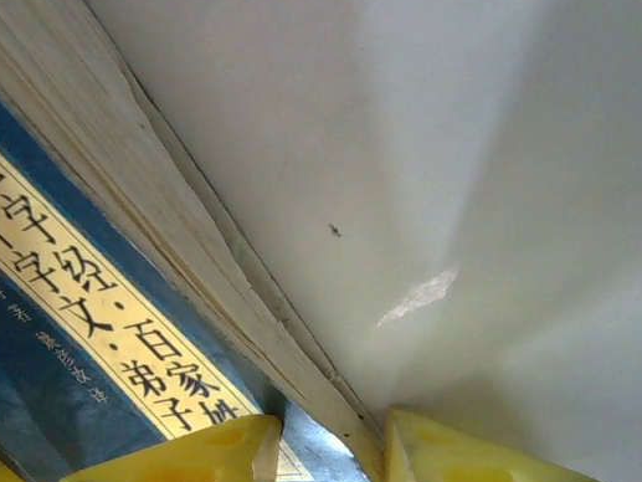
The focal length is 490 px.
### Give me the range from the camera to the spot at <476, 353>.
Its depth is about 7.9 cm.

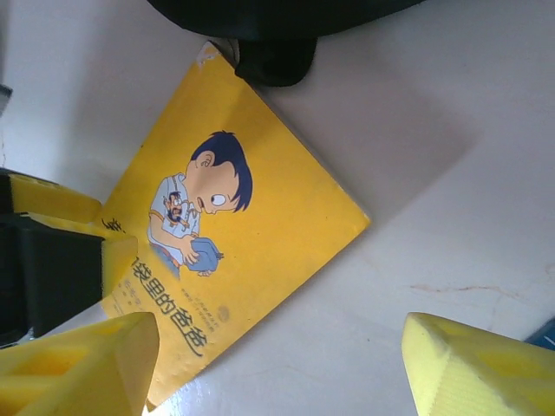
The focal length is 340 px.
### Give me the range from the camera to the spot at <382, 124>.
Its depth is about 16.5 cm.

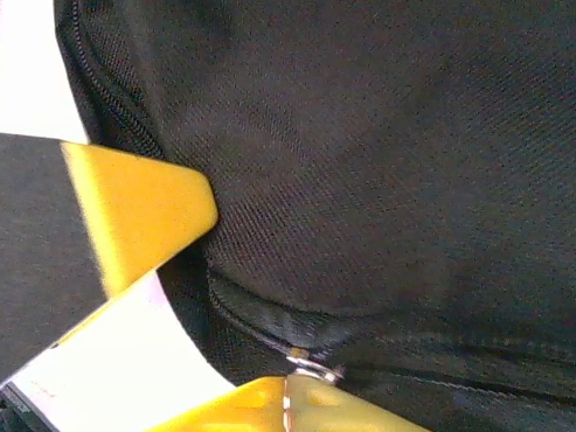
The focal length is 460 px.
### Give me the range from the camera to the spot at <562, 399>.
Its depth is about 12.2 cm.

